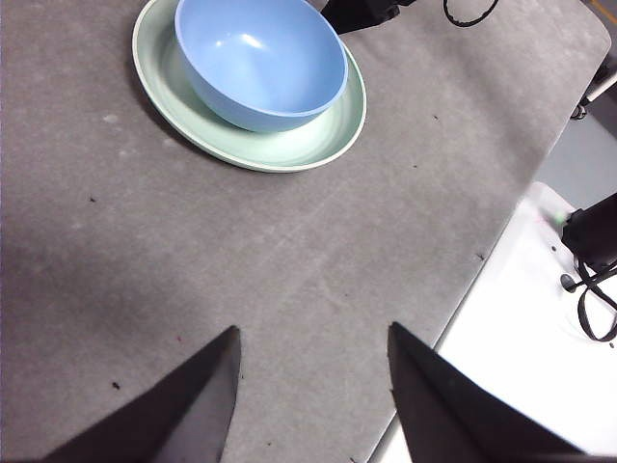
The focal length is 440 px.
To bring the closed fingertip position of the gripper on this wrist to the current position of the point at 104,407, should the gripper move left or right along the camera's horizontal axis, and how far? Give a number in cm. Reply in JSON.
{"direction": "left", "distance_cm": 12.0}

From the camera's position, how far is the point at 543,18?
0.679 metres

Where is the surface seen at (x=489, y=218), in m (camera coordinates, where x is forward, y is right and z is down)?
(0.441, 0.174, -0.014)

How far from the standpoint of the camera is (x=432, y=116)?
47.5 centimetres

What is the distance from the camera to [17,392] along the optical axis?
0.776 feet

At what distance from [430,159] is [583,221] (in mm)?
173

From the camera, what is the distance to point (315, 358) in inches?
12.22

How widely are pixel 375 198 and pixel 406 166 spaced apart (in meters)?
0.057

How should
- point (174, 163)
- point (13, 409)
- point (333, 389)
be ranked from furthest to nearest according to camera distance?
1. point (174, 163)
2. point (333, 389)
3. point (13, 409)

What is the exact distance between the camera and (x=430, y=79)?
0.500 metres

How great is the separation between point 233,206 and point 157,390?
255 mm

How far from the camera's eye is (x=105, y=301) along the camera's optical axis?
272 millimetres

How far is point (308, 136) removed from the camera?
1.274 feet

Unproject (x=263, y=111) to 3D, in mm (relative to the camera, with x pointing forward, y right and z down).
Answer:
(315, -37, -87)

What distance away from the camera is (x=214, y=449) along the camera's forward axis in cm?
10.0

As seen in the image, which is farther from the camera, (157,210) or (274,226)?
(274,226)

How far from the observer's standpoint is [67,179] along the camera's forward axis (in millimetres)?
293

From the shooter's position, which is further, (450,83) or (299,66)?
(450,83)

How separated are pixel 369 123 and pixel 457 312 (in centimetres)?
19.7

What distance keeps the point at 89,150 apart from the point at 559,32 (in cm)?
70.0

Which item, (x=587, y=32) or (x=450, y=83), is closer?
(x=450, y=83)

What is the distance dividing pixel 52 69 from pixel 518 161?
1.511 ft

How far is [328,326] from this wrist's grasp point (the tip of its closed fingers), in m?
0.205

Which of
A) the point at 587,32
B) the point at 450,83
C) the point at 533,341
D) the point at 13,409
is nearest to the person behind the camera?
the point at 13,409

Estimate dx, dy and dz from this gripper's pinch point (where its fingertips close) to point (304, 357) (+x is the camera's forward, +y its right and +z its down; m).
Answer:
(0.184, -0.009, 0.058)

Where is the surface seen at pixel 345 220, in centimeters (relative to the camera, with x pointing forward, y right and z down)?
(37.2, 2.5, -1.0)

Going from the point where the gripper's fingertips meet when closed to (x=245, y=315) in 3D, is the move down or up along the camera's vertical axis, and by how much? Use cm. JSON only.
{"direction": "down", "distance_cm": 2.8}
